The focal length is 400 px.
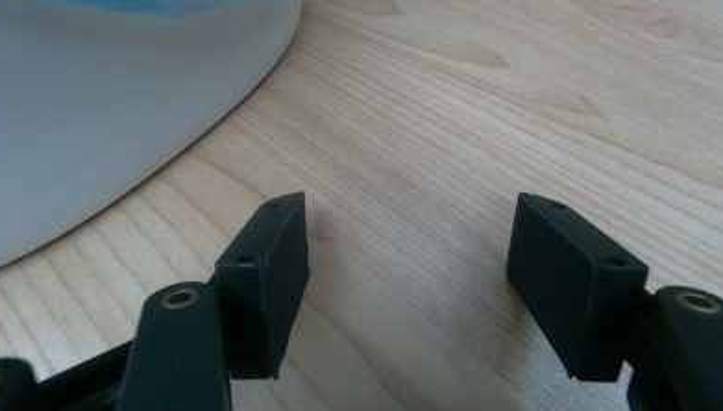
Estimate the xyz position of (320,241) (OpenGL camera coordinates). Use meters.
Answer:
(-0.011, -0.010, -0.114)

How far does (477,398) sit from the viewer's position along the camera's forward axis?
0.092 m

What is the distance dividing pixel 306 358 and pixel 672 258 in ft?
0.335

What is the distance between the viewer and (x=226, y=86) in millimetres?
128

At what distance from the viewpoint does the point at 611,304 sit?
0.214 ft

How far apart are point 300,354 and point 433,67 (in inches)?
4.27

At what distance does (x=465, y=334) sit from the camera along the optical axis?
100 millimetres

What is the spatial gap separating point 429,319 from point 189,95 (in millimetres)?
91

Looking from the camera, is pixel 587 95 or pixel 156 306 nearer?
pixel 156 306

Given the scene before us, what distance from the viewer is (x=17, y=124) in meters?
0.085

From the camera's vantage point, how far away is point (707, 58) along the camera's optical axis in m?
0.146

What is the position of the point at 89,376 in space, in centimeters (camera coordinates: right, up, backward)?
(-4.1, -2.6, -6.1)

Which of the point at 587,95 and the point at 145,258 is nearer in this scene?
the point at 145,258

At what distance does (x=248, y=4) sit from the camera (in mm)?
111

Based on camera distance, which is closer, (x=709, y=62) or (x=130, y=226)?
(x=130, y=226)

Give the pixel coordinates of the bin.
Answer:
(89, 104)

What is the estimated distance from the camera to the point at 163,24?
0.304ft

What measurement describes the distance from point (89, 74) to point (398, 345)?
0.094 metres
